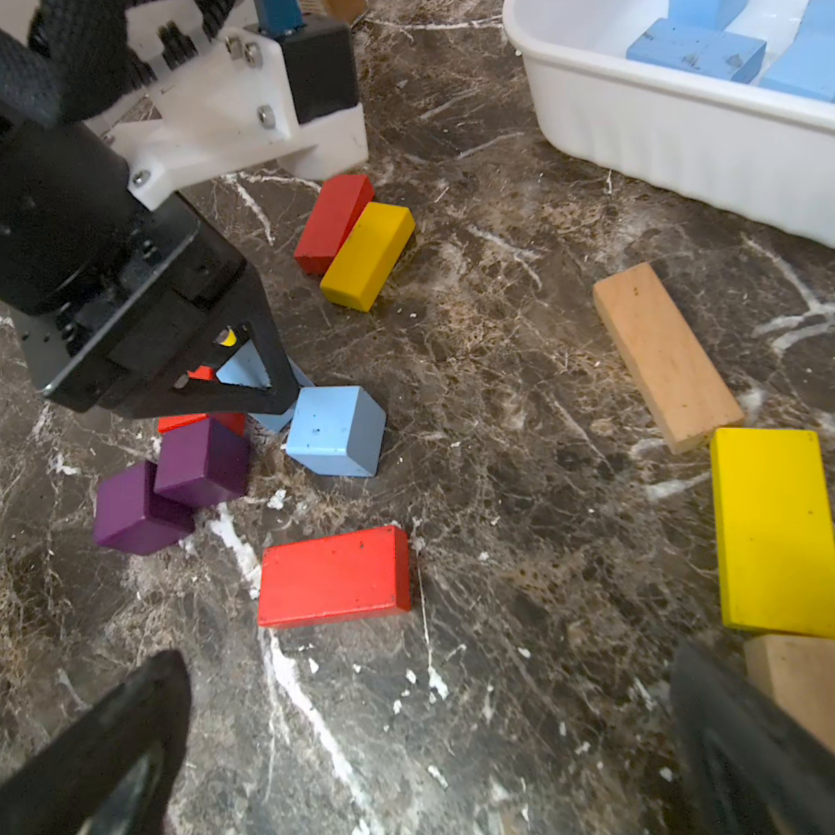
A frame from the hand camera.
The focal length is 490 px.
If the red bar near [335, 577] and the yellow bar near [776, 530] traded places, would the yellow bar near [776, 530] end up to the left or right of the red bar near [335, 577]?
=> left
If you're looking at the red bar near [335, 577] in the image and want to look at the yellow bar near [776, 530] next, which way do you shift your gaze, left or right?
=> right
